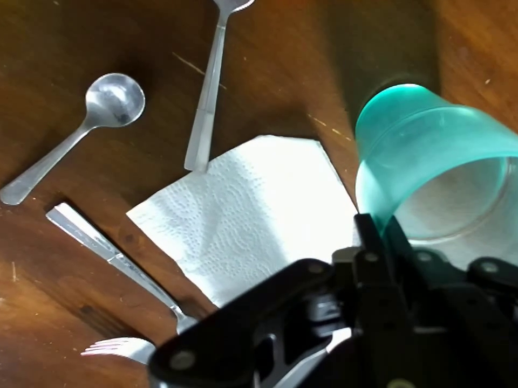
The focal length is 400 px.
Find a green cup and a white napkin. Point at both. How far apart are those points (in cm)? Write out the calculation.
Green cup: pixel (442, 134), depth ≈ 16.2 cm
White napkin: pixel (259, 210), depth ≈ 30.3 cm
Gap in the image plane ≈ 9.8 cm
Depth gap = 30.3 − 16.2 = 14.1 cm
Distance = √(gap in the image plane² + depth gap²) = √(9.8² + 14.1²) = 17.2 cm
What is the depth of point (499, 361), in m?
0.075
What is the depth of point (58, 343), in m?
0.336
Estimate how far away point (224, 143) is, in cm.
27.3
